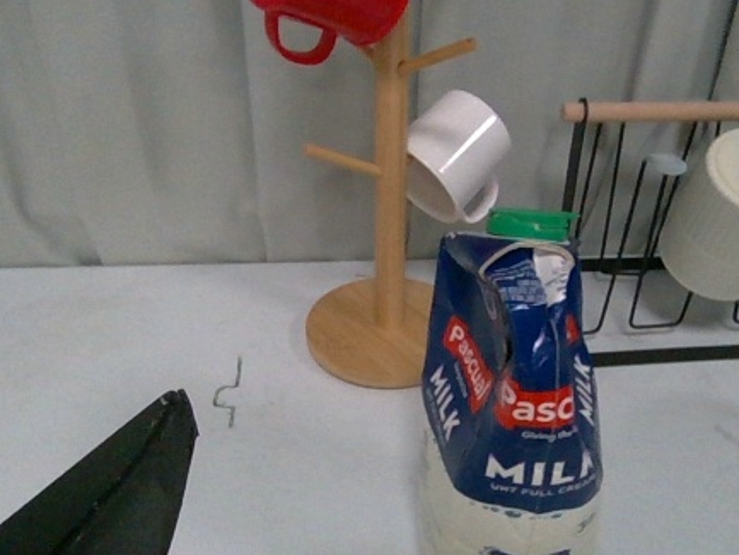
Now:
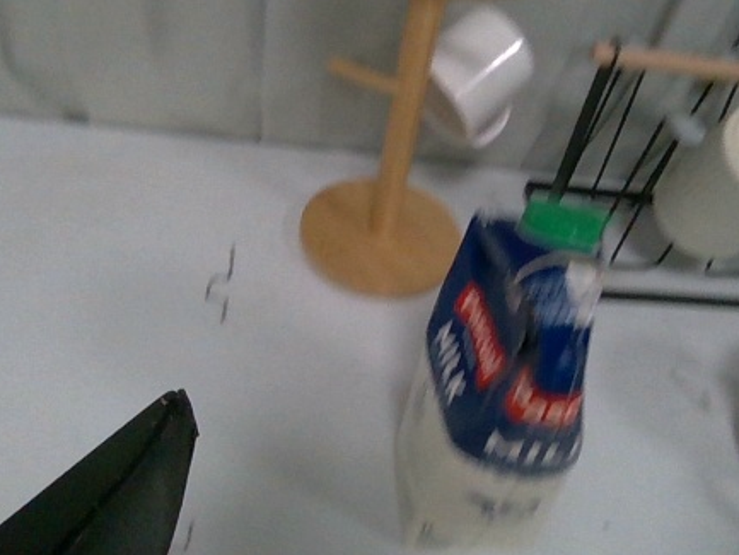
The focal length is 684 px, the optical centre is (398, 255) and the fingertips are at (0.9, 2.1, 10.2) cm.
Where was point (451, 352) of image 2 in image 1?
[444, 393]
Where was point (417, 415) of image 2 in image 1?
[424, 479]
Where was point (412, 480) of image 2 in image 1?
out of view
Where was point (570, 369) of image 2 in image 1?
[550, 356]
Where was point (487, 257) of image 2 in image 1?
[460, 273]
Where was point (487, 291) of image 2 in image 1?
[468, 316]
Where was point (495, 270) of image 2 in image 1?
[471, 289]
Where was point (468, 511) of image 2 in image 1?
out of view
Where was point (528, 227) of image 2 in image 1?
[494, 233]
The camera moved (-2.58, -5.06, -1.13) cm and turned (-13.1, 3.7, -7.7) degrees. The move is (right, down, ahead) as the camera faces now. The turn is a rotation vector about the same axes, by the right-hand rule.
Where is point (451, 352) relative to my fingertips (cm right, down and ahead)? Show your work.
In image 1: (444, 393)
Lens distortion: small
Without the rotation = (444, 393) rotated by (13.1, -3.7, 7.7) degrees = (391, 237)
Parallax in y = 237 - 352 = -115 px
Pixels from centre = 237 - 255 = -18 px
Depth = (focal length · move down - pixels from centre · move ahead) / parallax = (684 · (-5.06) - (-18) · (-1.13)) / (-115) = (-3461.04 - 20.34) / (-115) = -3481.38 / (-115) = 30.3 cm
Right of the camera = (x - centre x) · depth / focal length = (451 - 398) · 30.3 / 684 = 2.3 cm
Down from the camera = (y - centre y) · depth / focal length = (352 - 255) · 30.3 / 684 = 4.3 cm
From the fingertips = (right, down, depth) - fingertips = (2.3, 4.3, 30.3) - (0.9, 2.1, 10.2) = (1.4, 2.2, 20.1) cm
Between the fingers? no
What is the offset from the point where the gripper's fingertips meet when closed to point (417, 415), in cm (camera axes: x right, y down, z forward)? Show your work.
In image 1: (424, 479)
Lens distortion: small
Without the rotation = (424, 479) rotated by (13.1, -3.7, 7.7) degrees = (361, 314)
Parallax in y = 314 - 415 = -101 px
Pixels from centre = 314 - 255 = 59 px
Depth = (focal length · move down - pixels from centre · move ahead) / parallax = (684 · (-5.06) - 59 · (-1.13)) / (-101) = (-3461.04 - (-66.67)) / (-101) = -3394.37 / (-101) = 33.6 cm
Right of the camera = (x - centre x) · depth / focal length = (417 - 398) · 33.6 / 684 = 0.9 cm
Down from the camera = (y - centre y) · depth / focal length = (415 - 255) · 33.6 / 684 = 7.9 cm
From the fingertips = (right, down, depth) - fingertips = (0.9, 7.9, 33.6) - (0.9, 2.1, 10.2) = (0.0, 5.8, 23.4) cm
Between the fingers? no
